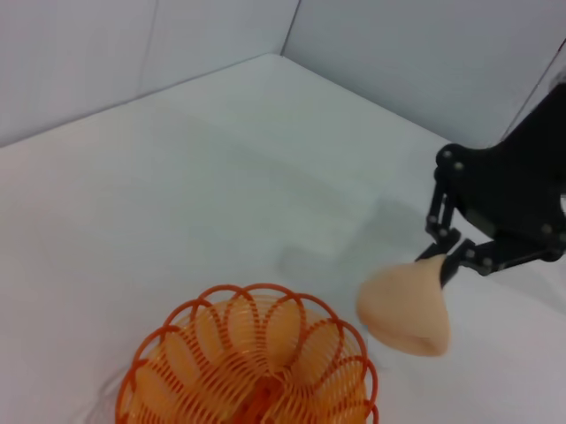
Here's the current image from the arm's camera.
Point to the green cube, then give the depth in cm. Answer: This image doesn't seem to have a green cube in it.
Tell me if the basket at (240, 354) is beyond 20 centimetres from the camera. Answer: Yes
